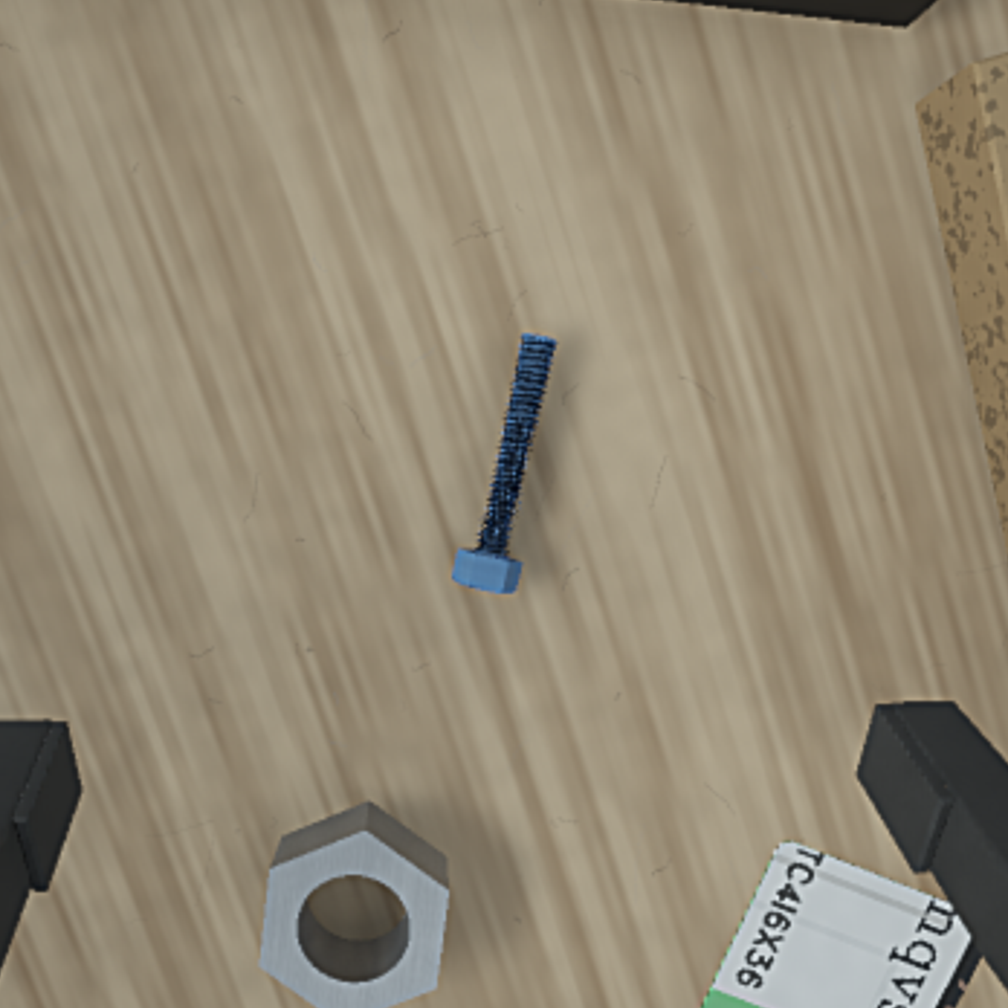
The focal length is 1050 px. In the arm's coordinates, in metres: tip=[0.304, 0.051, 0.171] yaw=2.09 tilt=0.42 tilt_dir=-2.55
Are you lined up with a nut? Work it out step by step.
Nut: at (349, 963)
Spot straight below the gripper: (446, 620)
Gap right in the picture ~ -0.023 m
Gap up in the picture ~ -0.075 m
Picture right, in the arm's axes = (cos(yaw), sin(yaw)) = (cos(2.09), sin(2.09)) = (-0.496, 0.868)
Picture up, in the arm's axes = (-sin(yaw), cos(yaw)) = (-0.868, -0.496)
Move = gap right * picture right + gap up * picture up = -0.023 * (-0.496, 0.868) + (-0.075) * (-0.868, -0.496) = (0.077, 0.017) m
Goal = tip + move = (0.304, 0.051) + (0.077, 0.017) = (0.381, 0.068) m
Length of the move = sqrt(0.077**2 + 0.017**2) = 0.079 m
Lined up (within 0.02 m)? 0.079 >= 0.02, so no
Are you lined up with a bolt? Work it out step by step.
Bolt: at (508, 479)
Spot straight below the gripper: (446, 620)
Gap right in the picture ~ 0.013 m
Gap up in the picture ~ 0.031 m
Picture right, in the arm's axes = (cos(yaw), sin(yaw)) = (cos(2.09), sin(2.09)) = (-0.496, 0.868)
Picture up, in the arm's axes = (-sin(yaw), cos(yaw)) = (-0.868, -0.496)
Move = gap right * picture right + gap up * picture up = 0.013 * (-0.496, 0.868) + 0.031 * (-0.868, -0.496) = (-0.033, -0.004) m
Goal = tip + move = (0.304, 0.051) + (-0.033, -0.004) = (0.271, 0.047) m
Length of the move = sqrt((-0.033)**2 + (-0.004)**2) = 0.033 m
Lined up (within 0.02 m)? 0.033 >= 0.02, so no
